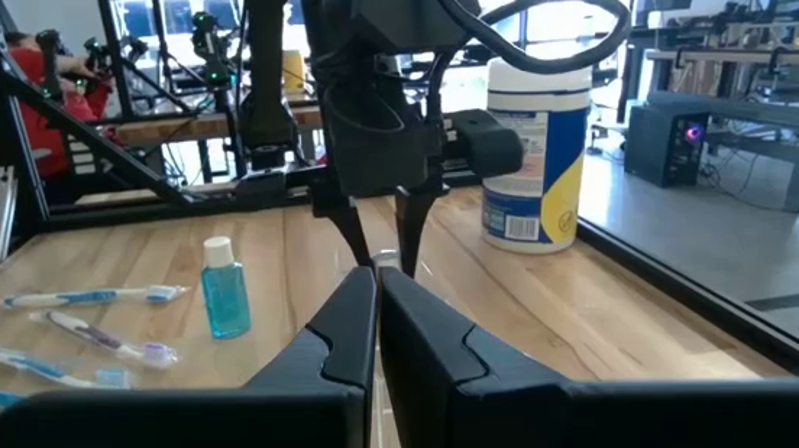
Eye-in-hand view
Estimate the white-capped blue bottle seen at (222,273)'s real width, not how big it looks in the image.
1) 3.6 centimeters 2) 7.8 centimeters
1
